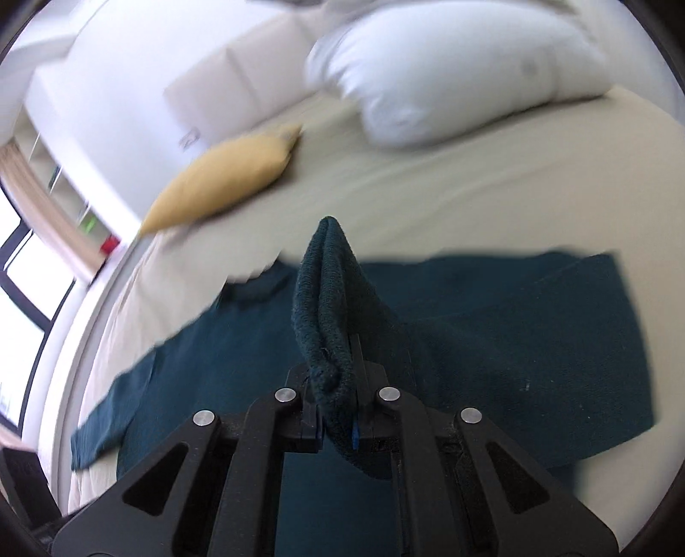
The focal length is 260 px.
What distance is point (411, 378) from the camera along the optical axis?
0.407ft

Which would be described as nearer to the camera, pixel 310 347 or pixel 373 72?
pixel 310 347

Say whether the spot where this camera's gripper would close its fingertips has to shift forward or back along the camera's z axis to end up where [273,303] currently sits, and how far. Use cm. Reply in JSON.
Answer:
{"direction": "forward", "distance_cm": 9.5}

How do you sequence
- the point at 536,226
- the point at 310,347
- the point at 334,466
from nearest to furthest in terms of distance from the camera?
the point at 310,347 → the point at 334,466 → the point at 536,226

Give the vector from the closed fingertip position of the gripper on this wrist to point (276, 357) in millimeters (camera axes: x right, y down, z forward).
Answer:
(-44, 23, 55)

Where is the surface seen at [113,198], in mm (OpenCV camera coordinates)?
(-1488, -520, 1253)

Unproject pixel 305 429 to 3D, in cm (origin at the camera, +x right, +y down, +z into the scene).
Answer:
(-0.8, 4.4, 6.6)

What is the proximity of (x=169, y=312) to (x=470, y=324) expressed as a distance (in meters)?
0.361

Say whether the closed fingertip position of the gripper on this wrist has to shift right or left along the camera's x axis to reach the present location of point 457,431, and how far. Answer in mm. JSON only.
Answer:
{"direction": "right", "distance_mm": 34}

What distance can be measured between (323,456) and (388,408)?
7.8cm

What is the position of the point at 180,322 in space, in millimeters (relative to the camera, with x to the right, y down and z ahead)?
(-196, 59, 290)

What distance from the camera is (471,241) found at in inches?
7.22

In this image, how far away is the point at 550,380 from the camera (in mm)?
88

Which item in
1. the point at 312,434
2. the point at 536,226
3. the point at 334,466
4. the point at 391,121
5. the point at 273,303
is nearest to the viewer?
the point at 312,434

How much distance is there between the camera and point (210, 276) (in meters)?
0.324

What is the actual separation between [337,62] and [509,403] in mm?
382

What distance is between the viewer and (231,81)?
109.9 cm

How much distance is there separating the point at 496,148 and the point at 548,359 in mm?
244

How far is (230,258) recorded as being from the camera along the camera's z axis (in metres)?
0.329

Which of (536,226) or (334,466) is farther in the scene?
(536,226)

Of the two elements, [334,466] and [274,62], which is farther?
[274,62]

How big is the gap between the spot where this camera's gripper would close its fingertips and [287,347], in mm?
68

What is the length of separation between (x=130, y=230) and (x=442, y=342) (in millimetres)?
2073

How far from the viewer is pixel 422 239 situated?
0.678 feet

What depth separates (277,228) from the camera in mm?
323

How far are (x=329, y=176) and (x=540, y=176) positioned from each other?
275 millimetres

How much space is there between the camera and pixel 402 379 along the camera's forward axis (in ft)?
0.405
